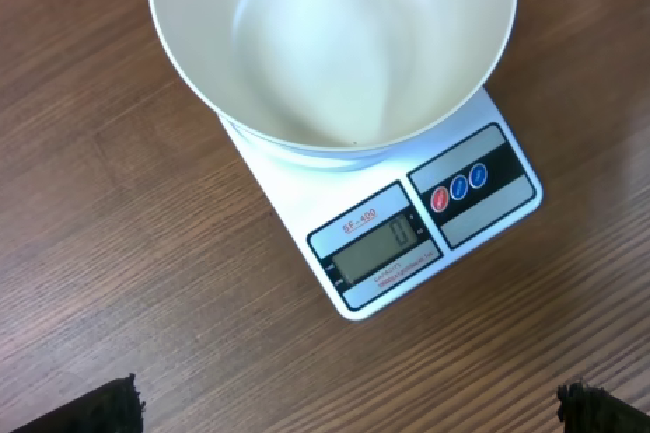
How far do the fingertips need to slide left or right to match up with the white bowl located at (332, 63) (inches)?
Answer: That's 0.7 inches left.
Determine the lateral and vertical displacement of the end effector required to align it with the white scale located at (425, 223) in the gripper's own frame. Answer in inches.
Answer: You'd move 1.5 inches right and 1.6 inches down.
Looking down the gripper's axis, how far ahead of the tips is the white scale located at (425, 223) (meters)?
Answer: Close to 0.190 meters.
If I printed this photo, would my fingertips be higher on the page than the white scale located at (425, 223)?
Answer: No.
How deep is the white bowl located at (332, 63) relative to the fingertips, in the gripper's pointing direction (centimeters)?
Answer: About 21.6 centimeters along the axis.
